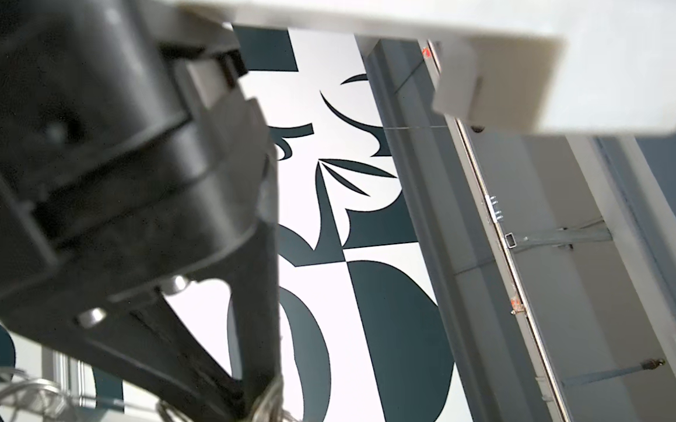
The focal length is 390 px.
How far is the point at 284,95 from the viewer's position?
688 millimetres

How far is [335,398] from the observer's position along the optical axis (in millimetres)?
530

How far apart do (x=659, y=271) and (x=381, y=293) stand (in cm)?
170.9

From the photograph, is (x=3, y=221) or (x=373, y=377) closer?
(x=3, y=221)

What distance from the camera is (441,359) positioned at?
626mm

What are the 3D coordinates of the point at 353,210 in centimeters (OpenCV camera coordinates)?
(1.7, 0.1, 65.8)

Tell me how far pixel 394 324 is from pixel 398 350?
34 mm

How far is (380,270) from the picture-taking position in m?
0.637

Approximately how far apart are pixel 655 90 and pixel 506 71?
22mm

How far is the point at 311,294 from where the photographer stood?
1.870ft

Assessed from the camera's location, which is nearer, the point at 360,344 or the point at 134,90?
the point at 134,90

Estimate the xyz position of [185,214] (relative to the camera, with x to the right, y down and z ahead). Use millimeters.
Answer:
(-18, 0, 43)

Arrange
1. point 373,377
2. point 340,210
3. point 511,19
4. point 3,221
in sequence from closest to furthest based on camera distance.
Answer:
point 3,221, point 511,19, point 373,377, point 340,210

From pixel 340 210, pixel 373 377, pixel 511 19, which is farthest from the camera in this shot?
pixel 340 210

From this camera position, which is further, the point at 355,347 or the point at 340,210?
the point at 340,210

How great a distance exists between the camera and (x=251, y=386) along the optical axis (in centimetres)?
10.0

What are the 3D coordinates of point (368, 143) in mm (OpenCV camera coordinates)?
(44, -109, 729)

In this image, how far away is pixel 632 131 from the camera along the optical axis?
0.082 metres

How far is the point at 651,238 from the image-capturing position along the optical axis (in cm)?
193.7

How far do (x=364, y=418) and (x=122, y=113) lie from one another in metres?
0.573

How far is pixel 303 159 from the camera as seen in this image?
65.3 centimetres

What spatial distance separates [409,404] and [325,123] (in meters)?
0.429

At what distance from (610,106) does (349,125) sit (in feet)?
2.164
